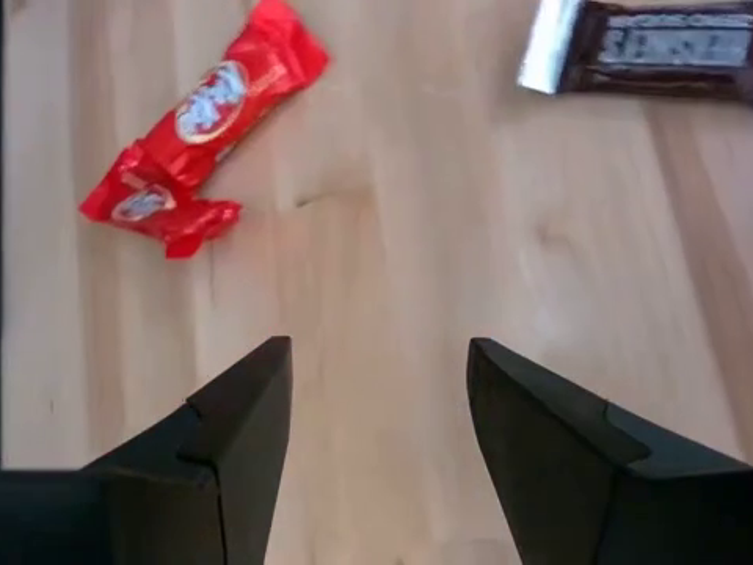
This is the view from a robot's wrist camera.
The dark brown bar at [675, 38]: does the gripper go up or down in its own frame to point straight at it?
up
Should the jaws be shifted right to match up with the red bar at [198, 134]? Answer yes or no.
No.
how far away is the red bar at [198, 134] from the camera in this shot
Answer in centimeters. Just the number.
20.2
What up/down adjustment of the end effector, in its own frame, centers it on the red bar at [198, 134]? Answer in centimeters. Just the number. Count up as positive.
3.8
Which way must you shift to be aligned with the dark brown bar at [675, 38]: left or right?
right
